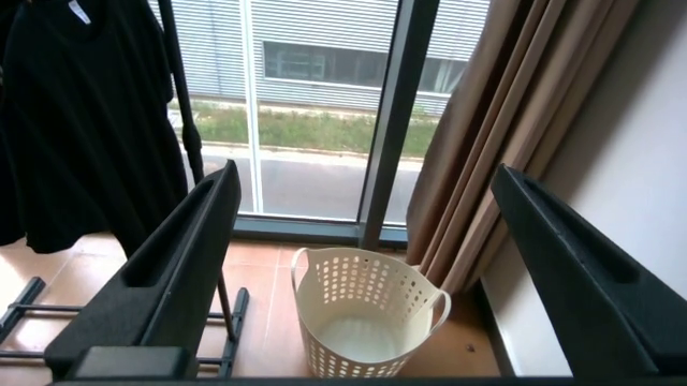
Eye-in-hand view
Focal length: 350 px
Give me the depth of pixel <511, 46>.

The depth at pixel <511, 46> is 85.3 cm.

Which is closest to the camera between pixel <240, 257> and pixel <427, 205>?

Between pixel <240, 257> and pixel <427, 205>, the lens is nearest to pixel <427, 205>.

Would pixel <435, 169> be more than 68 cm from the camera in this shot? (yes/no)

Yes.

Is pixel <528, 21> more than 60 cm from where the picture was taken? (yes/no)

Yes.

What depth does the camera see pixel <324, 312> at?

Seen from the camera, pixel <324, 312> lies at a depth of 119.0 cm.

Camera distance of pixel <515, 43>?

The distance between the lens and pixel <515, 43> is 84.7 cm.

